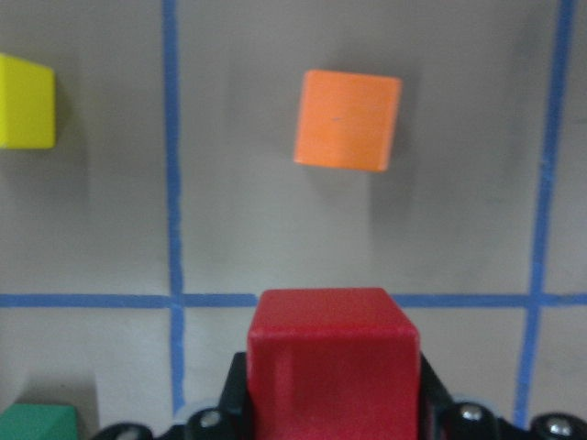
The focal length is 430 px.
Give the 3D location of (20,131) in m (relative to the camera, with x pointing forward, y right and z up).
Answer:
(0.244, -0.158, 0.051)

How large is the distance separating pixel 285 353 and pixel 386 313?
0.04 metres

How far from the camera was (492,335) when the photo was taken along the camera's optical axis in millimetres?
295

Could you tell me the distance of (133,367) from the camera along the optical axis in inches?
12.10

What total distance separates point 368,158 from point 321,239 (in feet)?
0.26

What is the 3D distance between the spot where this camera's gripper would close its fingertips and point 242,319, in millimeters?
147

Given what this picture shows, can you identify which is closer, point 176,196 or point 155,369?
point 176,196

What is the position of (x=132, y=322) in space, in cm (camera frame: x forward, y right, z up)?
(30.1, -11.5, -7.2)

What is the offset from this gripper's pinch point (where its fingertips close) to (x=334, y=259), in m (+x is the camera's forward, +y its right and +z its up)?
(0.129, 0.015, 0.031)

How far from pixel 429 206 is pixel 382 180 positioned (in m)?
0.04

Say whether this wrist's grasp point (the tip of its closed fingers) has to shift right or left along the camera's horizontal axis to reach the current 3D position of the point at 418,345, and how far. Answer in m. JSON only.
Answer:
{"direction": "right", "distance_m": 0.025}

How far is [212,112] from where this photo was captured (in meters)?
0.28

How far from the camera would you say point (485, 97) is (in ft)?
0.88

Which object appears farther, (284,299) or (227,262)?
(227,262)

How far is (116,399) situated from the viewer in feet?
1.02

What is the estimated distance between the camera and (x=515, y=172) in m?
0.28

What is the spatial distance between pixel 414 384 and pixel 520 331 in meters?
0.21

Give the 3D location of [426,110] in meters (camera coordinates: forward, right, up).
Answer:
(0.271, 0.083, 0.070)

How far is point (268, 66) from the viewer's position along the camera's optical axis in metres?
0.27

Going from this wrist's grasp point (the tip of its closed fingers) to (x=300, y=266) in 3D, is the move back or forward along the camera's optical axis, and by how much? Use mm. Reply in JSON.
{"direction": "forward", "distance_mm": 131}

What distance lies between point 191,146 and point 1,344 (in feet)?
0.67

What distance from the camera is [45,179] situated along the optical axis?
0.938 ft

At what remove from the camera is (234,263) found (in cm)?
29.2

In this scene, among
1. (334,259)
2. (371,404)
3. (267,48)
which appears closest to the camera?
(371,404)

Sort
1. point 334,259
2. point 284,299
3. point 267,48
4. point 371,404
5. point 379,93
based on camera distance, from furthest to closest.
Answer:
point 334,259, point 267,48, point 379,93, point 284,299, point 371,404

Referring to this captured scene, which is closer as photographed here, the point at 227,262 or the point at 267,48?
the point at 267,48

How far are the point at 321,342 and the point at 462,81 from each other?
0.693 ft
